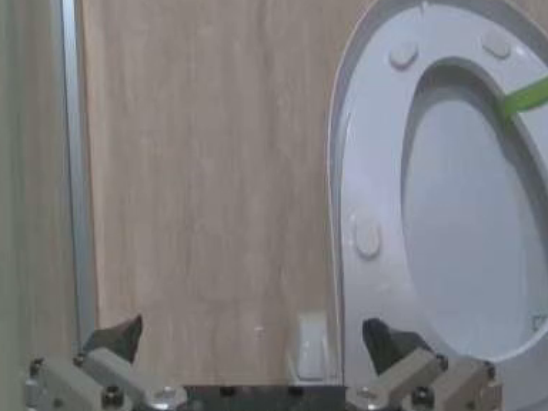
Quick one: depth of the raised lid at pixel (474, 197) in inches?
26.5 inches

depth of the surface at (533, 50)
Answer in inches.
26.5 inches

Which object lies further away from the lens, the surface at (44, 247) or the surface at (370, 227)?
The surface at (44, 247)

What's the depth to the surface at (535, 157) in inches?
25.0 inches

Give me the range from the camera to the surface at (347, 164). Answer in inches.
24.2 inches

Give me the depth of the surface at (366, 227). Answer in inches.
23.2 inches

